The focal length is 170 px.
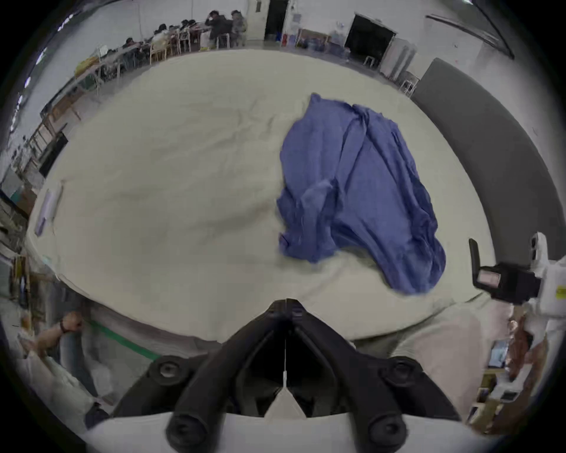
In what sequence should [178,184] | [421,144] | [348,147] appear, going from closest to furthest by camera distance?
[178,184] → [348,147] → [421,144]

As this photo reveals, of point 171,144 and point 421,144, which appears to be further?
point 421,144

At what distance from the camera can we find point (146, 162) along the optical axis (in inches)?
8.88

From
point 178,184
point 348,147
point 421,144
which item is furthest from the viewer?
point 421,144

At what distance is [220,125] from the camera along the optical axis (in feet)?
0.926

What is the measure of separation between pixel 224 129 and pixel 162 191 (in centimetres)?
16.6

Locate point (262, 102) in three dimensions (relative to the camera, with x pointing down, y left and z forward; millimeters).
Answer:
(-305, 50, 337)

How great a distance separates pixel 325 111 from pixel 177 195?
380 millimetres

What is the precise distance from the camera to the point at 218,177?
0.774ft

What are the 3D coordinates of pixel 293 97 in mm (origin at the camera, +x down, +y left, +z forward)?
(-353, -28, 370)

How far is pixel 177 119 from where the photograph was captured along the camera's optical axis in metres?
0.280

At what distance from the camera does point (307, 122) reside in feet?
1.041

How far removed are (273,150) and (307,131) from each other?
0.317 feet

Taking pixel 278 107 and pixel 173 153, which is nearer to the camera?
pixel 173 153

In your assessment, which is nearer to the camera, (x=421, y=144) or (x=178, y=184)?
(x=178, y=184)

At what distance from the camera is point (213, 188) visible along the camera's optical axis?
23.1 cm

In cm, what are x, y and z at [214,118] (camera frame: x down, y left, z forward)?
(-23.3, 14.6, 29.1)

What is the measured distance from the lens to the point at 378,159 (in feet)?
1.040

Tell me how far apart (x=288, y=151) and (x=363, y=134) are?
210mm

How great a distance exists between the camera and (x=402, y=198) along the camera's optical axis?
0.295 m

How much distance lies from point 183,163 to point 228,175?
0.282 feet

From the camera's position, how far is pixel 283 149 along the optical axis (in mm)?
282

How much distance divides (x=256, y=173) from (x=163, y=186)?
15.2 cm
